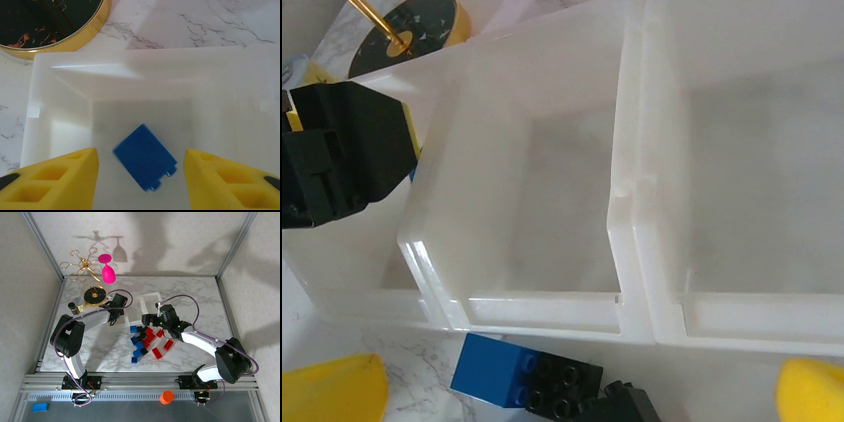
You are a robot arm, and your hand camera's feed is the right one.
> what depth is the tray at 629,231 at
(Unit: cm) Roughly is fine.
16
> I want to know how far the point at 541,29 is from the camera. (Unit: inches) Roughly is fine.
10
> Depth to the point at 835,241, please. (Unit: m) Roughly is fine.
0.19
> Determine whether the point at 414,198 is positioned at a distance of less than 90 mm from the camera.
No
